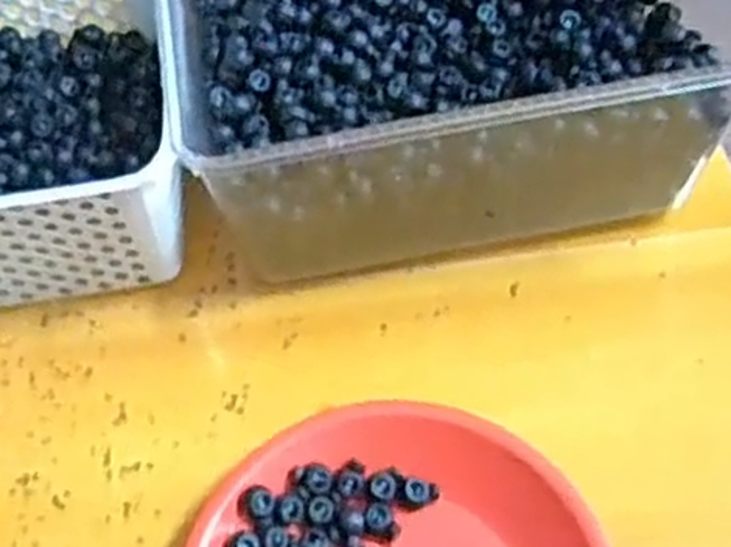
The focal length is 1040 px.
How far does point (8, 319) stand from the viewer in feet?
1.967

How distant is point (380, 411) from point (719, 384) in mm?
176

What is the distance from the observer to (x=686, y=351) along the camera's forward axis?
567 mm

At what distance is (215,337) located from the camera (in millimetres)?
588

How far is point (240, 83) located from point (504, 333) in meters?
0.201

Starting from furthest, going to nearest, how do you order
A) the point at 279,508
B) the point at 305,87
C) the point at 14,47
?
the point at 14,47
the point at 305,87
the point at 279,508

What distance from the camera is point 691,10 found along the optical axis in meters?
0.983

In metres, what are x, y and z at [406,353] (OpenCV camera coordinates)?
(0.022, 0.043, 0.580)

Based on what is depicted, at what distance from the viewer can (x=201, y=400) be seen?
565 millimetres

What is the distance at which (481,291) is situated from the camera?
1.947 ft

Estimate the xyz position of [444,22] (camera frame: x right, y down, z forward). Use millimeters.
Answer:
(47, -150, 615)

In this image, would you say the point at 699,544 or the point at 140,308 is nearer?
the point at 699,544

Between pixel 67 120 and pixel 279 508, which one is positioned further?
pixel 67 120

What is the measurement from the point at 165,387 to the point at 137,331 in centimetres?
4.1

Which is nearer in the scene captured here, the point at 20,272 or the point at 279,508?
the point at 279,508

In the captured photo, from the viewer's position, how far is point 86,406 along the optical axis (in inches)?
22.33

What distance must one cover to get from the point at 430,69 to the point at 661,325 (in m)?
0.192

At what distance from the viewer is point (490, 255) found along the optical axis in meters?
0.603

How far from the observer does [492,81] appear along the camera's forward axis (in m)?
0.593

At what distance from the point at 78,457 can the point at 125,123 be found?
199 millimetres

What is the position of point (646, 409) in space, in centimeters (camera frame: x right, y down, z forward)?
(14.5, 6.9, 55.5)

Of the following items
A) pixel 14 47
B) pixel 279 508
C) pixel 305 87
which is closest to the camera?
pixel 279 508

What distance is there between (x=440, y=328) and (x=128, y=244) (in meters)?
0.178
